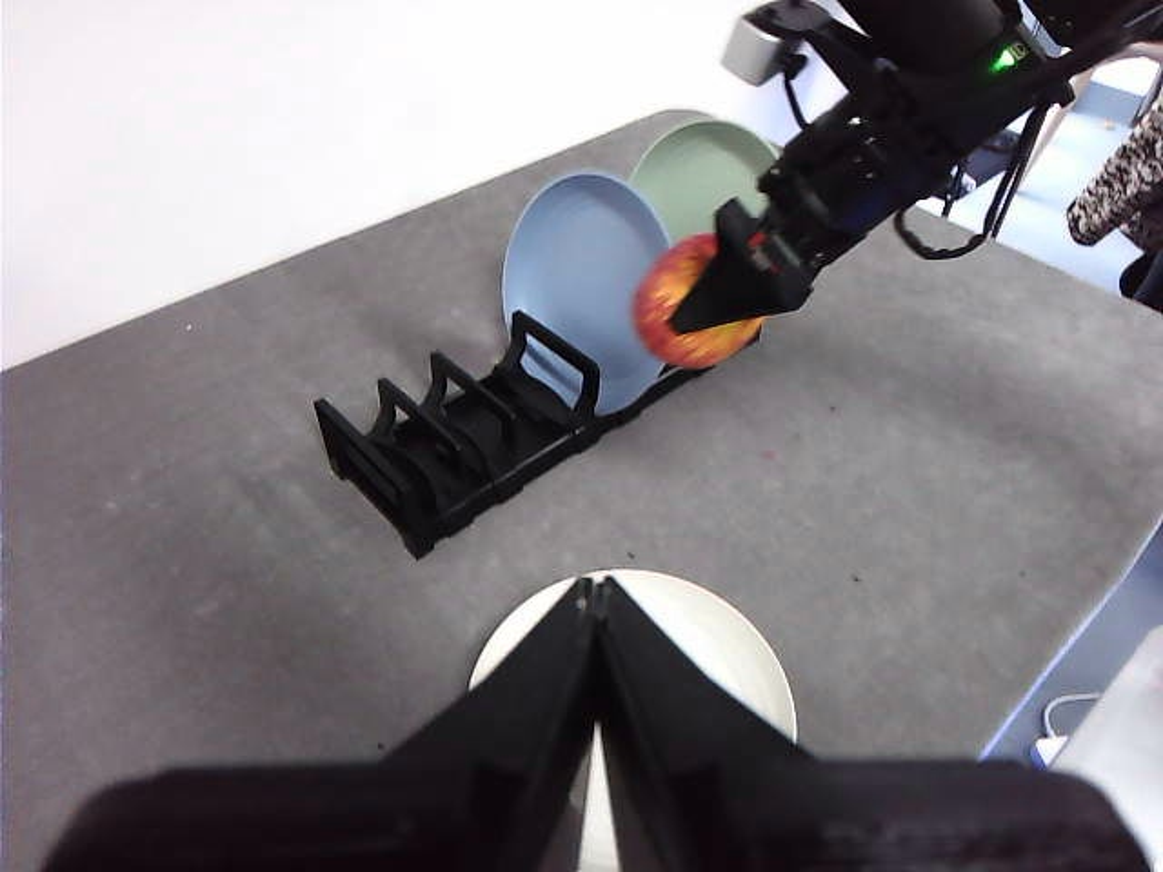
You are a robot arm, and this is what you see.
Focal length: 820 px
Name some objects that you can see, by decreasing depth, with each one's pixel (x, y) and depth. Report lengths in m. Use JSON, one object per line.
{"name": "green plate", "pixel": [698, 166], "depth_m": 0.754}
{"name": "blue plate", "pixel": [578, 253], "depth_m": 0.702}
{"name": "black dish rack", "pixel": [431, 465], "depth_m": 0.649}
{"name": "white plate", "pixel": [715, 634], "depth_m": 0.568}

